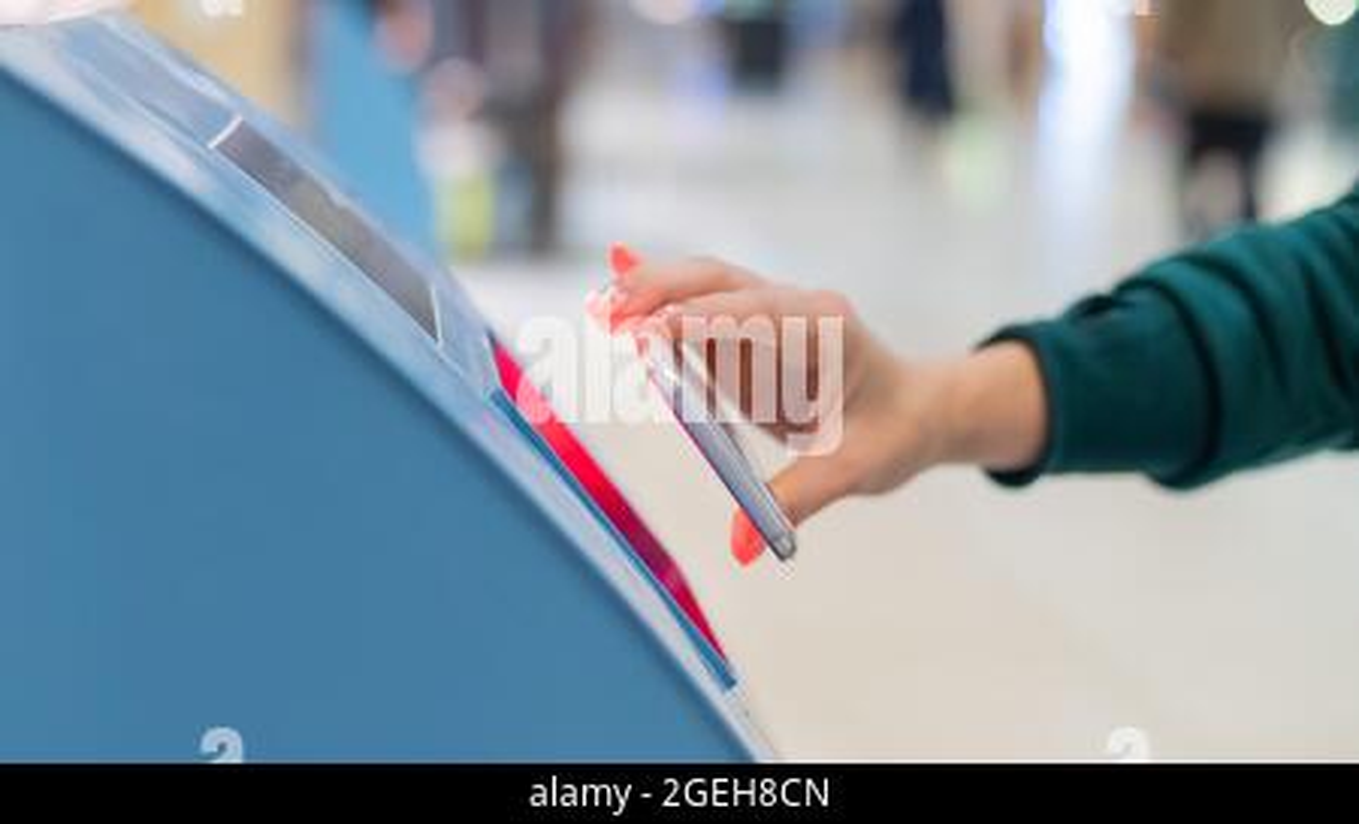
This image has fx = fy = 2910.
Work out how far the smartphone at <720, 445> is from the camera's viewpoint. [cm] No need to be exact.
138

